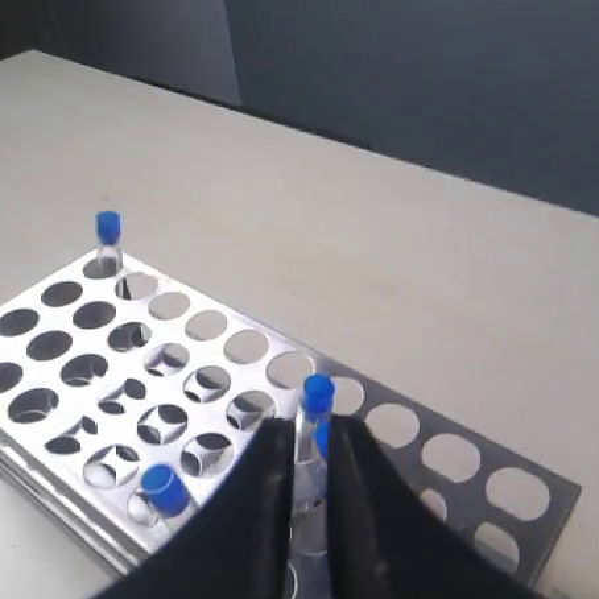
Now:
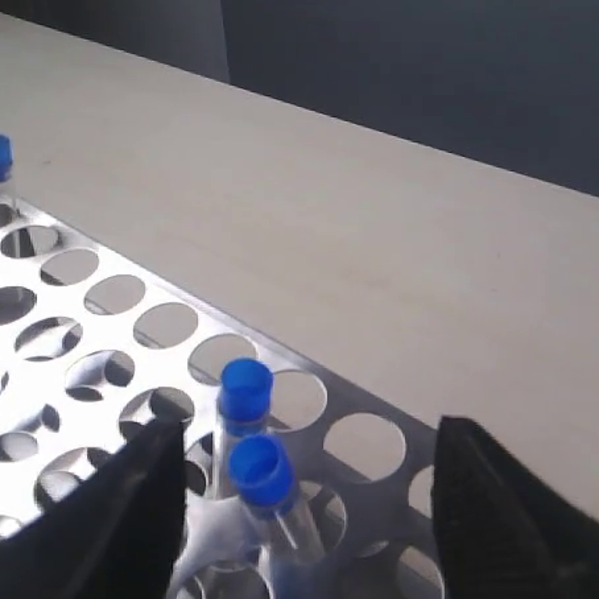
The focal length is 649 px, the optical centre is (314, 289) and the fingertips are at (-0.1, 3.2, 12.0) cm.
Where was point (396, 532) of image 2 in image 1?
[415, 478]
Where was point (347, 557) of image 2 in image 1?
[376, 483]
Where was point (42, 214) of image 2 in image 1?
[138, 263]
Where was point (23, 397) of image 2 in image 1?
[159, 402]
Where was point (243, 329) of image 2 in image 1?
[301, 347]
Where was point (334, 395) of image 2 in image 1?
[370, 393]
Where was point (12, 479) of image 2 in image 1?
[167, 456]
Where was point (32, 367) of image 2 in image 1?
[160, 381]
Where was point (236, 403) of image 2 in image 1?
[312, 402]
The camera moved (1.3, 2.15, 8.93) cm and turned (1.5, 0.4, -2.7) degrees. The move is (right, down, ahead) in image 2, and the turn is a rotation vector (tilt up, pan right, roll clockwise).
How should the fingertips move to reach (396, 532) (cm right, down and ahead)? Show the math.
Match in image 1: (415, 478)
Lens distortion: small
Corrected for the turn = (415, 478) rotated by (-1.5, -0.4, 2.7) degrees = (402, 501)
Parallax in y = 501 - 532 = -31 px
Pixels from centre = 501 - 289 = 212 px
Depth = (focal length × move down - pixels from centre × move ahead) / parallax = (649 × 2.15 - 212 × 8.93) / (-31) = (1395.35 - 1893.16) / (-31) = -497.81 / (-31) = 16.1 cm
Right of the camera = (x - centre x) × depth / focal length = (396 - 314) × 16.1 / 649 = 2.0 cm
Down from the camera = (y - centre y) × depth / focal length = (532 - 289) × 16.1 / 649 = 6.0 cm
Offset = (right, down, depth) - fingertips = (2.0, 6.0, 16.1) - (-0.1, 3.2, 12.0) = (2.1, 2.8, 4.1) cm
Between the fingers? no
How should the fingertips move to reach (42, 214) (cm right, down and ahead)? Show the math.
Match in image 1: (138, 263)
Lens distortion: small
Corrected for the turn = (138, 263) rotated by (-1.5, -0.4, 2.7) degrees = (134, 272)
Parallax in x = 134 - 42 = 92 px
Pixels from centre = 134 - 314 = -180 px
Depth = (focal length × move right - pixels from centre × move ahead) / parallax = (649 × 1.3 - (-180) × 8.93) / 92 = (843.7 - (-1607.4)) / 92 = 2451.1 / 92 = 26.6 cm
Right of the camera = (x - centre x) × depth / focal length = (42 - 314) × 26.6 / 649 = -11.1 cm
Down from the camera = (y - centre y) × depth / focal length = (214 - 289) × 26.6 / 649 = -3.1 cm
Offset = (right, down, depth) - fingertips = (-11.1, -3.1, 26.6) - (-0.1, 3.2, 12.0) = (-11.0, -6.3, 14.6) cm
Between the fingers? no
